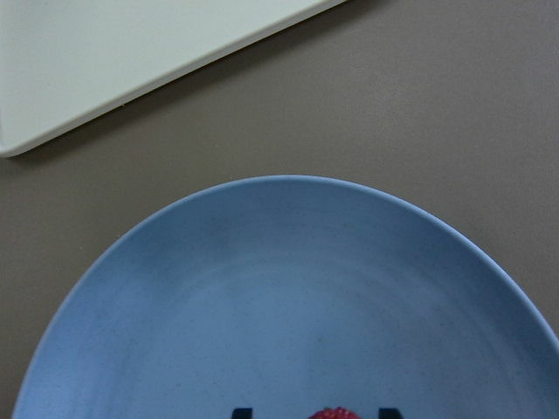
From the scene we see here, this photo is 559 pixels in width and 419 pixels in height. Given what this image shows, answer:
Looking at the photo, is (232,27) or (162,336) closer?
(162,336)

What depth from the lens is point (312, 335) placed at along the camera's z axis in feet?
0.585

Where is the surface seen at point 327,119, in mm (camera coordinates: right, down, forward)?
(25, -48, 217)

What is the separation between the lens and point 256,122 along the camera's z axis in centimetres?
22.6

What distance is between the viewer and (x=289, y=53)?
0.778 ft

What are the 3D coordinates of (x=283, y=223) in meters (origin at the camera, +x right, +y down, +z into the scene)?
(0.001, 0.007, 0.187)

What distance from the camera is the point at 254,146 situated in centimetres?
22.1

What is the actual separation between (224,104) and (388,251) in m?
0.127

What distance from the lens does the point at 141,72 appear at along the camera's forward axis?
10.08 inches

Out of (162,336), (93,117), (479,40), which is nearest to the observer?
(162,336)

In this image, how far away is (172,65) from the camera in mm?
246

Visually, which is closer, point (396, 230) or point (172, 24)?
point (396, 230)

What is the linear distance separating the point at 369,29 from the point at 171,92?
122mm

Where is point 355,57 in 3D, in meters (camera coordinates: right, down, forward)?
(0.042, -0.085, 0.226)

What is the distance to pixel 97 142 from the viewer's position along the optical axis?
9.72 inches

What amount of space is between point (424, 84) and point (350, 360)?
14.3 cm

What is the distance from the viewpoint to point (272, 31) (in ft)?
0.796

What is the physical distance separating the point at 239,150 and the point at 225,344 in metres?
0.102

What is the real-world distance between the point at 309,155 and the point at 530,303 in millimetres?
118

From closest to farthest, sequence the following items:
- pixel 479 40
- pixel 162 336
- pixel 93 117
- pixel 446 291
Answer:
pixel 446 291, pixel 162 336, pixel 479 40, pixel 93 117

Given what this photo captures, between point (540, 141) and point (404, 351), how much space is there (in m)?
0.116

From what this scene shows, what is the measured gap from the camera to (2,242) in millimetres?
238

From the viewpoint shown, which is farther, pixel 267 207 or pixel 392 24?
pixel 392 24
